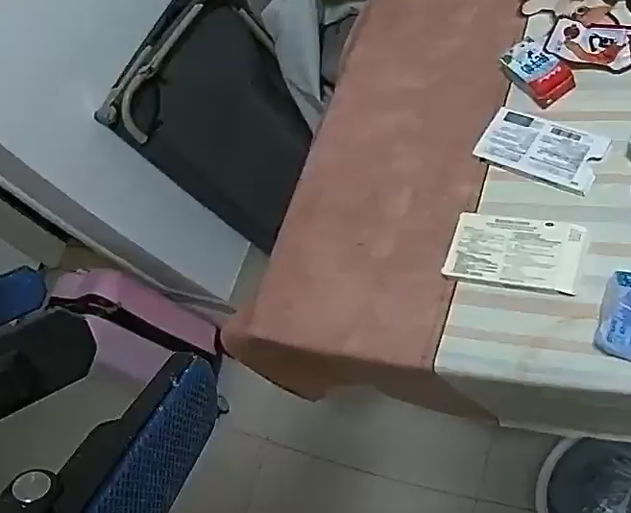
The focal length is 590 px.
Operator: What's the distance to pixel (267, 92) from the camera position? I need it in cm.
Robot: about 151.1 centimeters
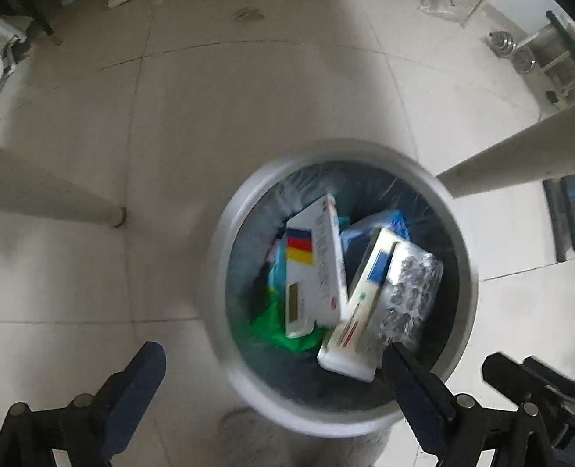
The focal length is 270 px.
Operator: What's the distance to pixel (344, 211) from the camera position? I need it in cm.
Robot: about 30.9 centimeters
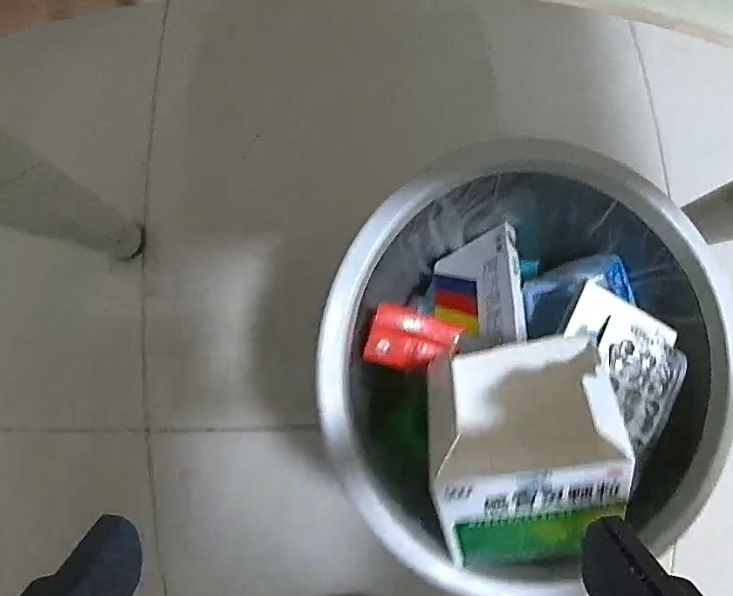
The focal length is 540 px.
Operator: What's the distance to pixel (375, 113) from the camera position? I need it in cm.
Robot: about 61.2 centimeters
